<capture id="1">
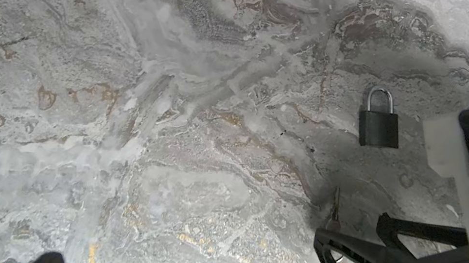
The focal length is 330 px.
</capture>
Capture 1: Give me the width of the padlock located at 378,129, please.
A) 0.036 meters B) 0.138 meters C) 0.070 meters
A
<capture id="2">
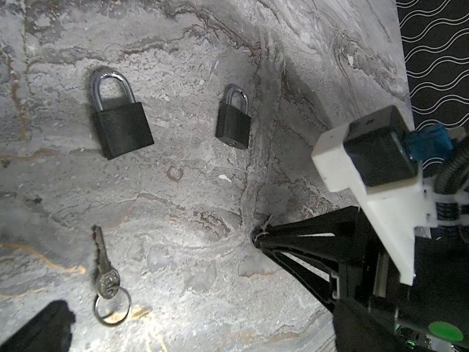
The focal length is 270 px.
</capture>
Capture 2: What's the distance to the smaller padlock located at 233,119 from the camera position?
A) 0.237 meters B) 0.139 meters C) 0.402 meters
A
